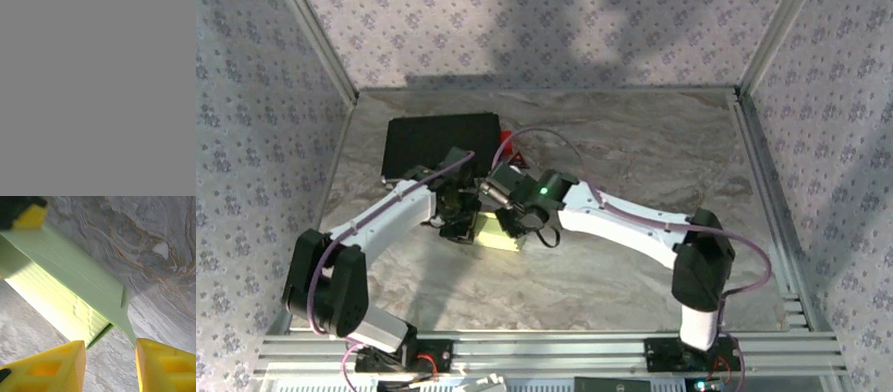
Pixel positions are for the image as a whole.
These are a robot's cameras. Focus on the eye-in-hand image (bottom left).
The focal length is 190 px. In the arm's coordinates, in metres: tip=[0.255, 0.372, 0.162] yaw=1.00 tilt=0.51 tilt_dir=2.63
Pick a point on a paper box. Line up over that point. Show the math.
Paper box: at (60, 277)
Where the gripper would land: (114, 312)
Error right in the picture ~ -0.028 m
Error up in the picture ~ 0.037 m
Picture right, in the arm's axes = (cos(yaw), sin(yaw)) = (cos(1.00), sin(1.00)) = (0.540, 0.841)
Picture up, in the arm's axes = (-sin(yaw), cos(yaw)) = (-0.841, 0.540)
Move = error right * picture right + error up * picture up = -0.028 * (0.540, 0.841) + 0.037 * (-0.841, 0.540) = (-0.046, -0.004) m
Goal = tip + move = (0.255, 0.372) + (-0.046, -0.004) = (0.209, 0.368) m
Length of the move = sqrt((-0.046)**2 + (-0.004)**2) = 0.046 m
Already lined up (within 0.02 m)? 0.046 >= 0.02, so no
